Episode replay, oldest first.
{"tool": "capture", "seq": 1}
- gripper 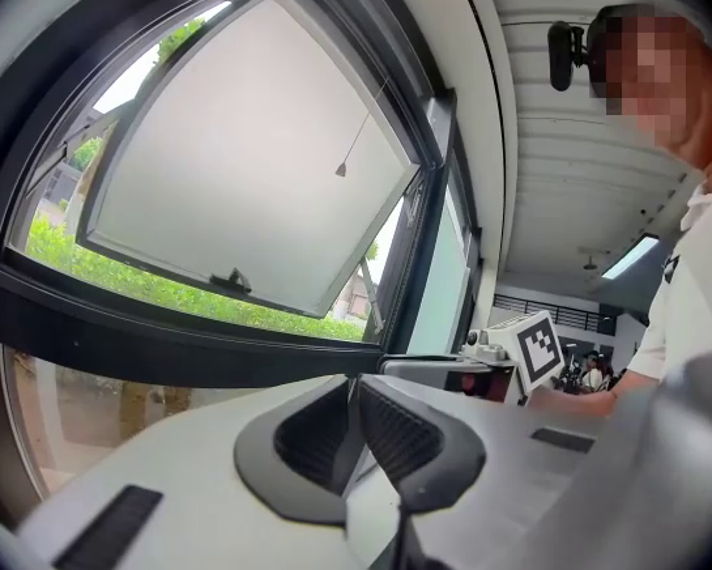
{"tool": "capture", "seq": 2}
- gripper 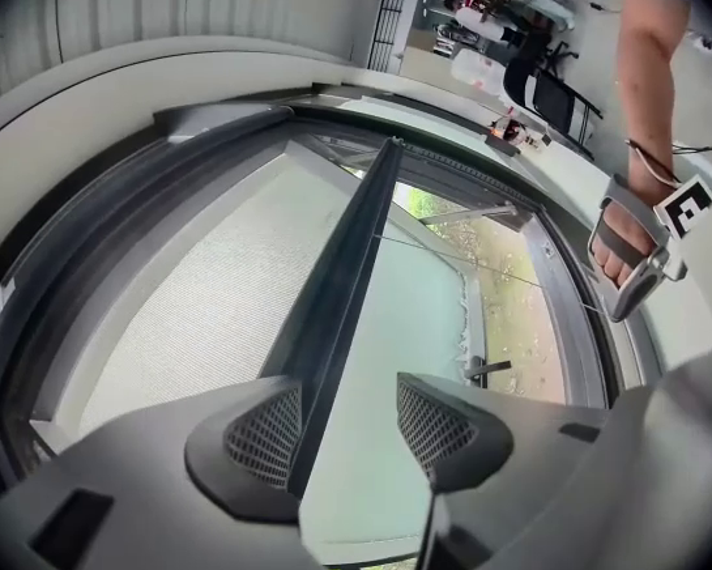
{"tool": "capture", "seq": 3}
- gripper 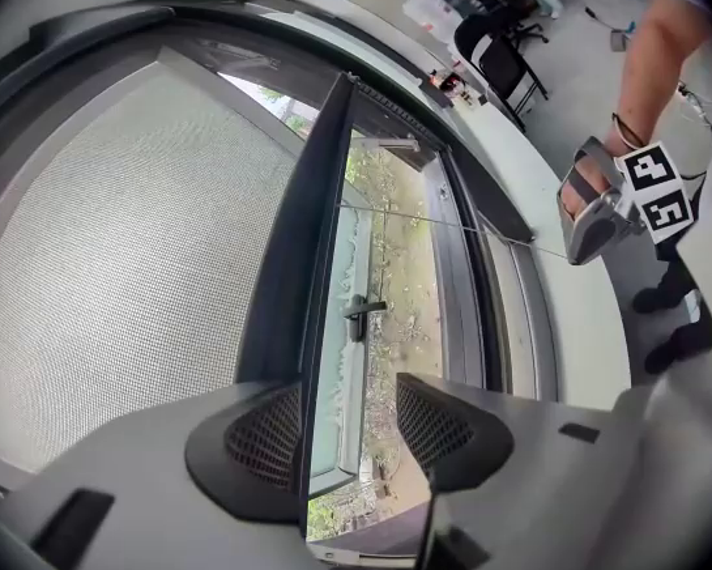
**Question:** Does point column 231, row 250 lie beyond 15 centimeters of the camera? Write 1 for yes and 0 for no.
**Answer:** 1

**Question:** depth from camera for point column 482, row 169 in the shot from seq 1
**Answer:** 136.8 centimeters

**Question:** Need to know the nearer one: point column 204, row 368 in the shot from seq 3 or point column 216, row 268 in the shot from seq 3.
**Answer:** point column 204, row 368 in the shot from seq 3

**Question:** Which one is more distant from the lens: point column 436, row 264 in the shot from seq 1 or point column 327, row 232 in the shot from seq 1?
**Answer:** point column 436, row 264 in the shot from seq 1

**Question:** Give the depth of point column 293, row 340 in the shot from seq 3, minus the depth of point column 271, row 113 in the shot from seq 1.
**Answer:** -25.7 centimeters

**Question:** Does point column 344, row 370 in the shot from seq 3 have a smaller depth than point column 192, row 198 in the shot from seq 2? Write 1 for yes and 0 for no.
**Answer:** 0

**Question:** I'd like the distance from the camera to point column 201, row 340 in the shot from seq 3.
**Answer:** 24.6 centimeters

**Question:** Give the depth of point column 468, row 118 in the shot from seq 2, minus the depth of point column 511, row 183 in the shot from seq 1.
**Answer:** 35.4 centimeters

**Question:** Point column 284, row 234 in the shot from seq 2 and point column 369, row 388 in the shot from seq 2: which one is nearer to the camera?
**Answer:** point column 369, row 388 in the shot from seq 2

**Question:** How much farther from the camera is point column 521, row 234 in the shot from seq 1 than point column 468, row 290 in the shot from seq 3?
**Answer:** 197.8 centimeters

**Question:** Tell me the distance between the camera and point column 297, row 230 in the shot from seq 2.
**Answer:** 40.1 centimeters

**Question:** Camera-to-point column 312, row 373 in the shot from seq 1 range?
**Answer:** 38.5 centimeters

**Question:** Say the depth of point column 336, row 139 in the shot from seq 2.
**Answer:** 46.6 centimeters

